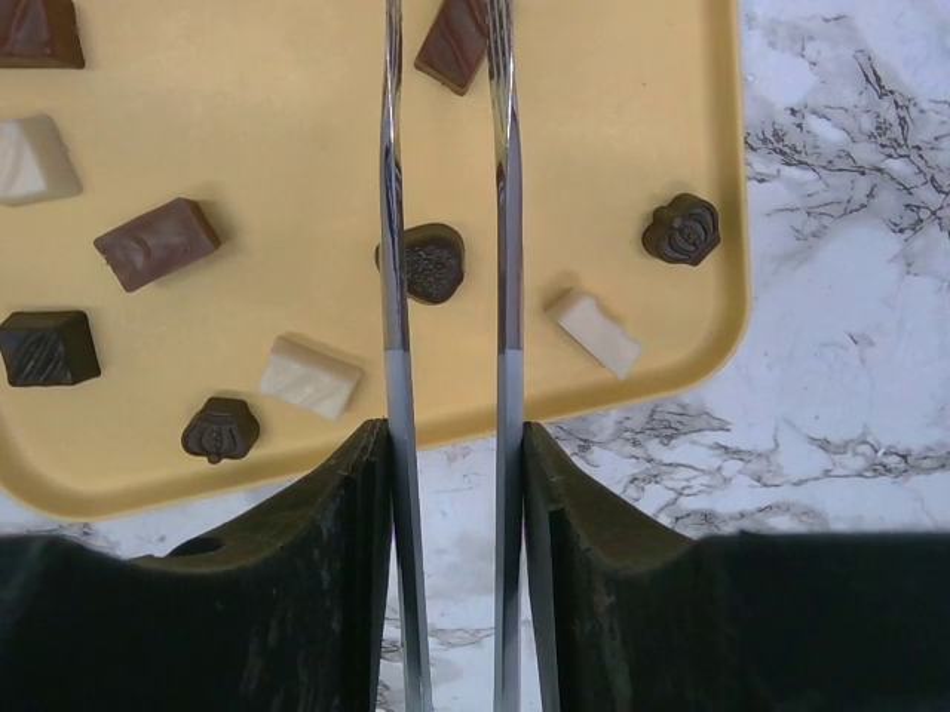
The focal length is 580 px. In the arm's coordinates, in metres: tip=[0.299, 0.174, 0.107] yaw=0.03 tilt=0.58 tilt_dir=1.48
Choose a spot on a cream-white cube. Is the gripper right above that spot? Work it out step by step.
Cream-white cube: pixel (37, 171)
Spot straight below the gripper: (449, 343)
Offset right in the image ≈ -0.133 m
Offset up in the image ≈ 0.069 m
Image right, in the arm's axes = (cos(yaw), sin(yaw)) = (cos(0.03), sin(0.03)) = (1.000, 0.030)
Image up, in the arm's axes = (-sin(yaw), cos(yaw)) = (-0.030, 1.000)
Move = offset right * image right + offset up * image up = -0.133 * (1.000, 0.030) + 0.069 * (-0.030, 1.000) = (-0.135, 0.065) m
Goal = tip + move = (0.299, 0.174) + (-0.135, 0.065) = (0.164, 0.239) m
Length of the move = sqrt((-0.135)^2 + 0.065^2) = 0.150 m
Lined up (within 0.02 m)? 0.150 >= 0.02, so no
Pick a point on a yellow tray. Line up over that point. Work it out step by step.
Yellow tray: pixel (232, 104)
Spot straight below the gripper: (449, 343)
Offset right in the image ≈ -0.072 m
Offset up in the image ≈ 0.090 m
Image right, in the arm's axes = (cos(yaw), sin(yaw)) = (cos(0.03), sin(0.03)) = (1.000, 0.030)
Image up, in the arm's axes = (-sin(yaw), cos(yaw)) = (-0.030, 1.000)
Move = offset right * image right + offset up * image up = -0.072 * (1.000, 0.030) + 0.090 * (-0.030, 1.000) = (-0.075, 0.088) m
Goal = tip + move = (0.299, 0.174) + (-0.075, 0.088) = (0.224, 0.262) m
Length of the move = sqrt((-0.075)^2 + 0.088^2) = 0.116 m
Lined up to begin with (within 0.02 m)? 0.116 >= 0.02, so no
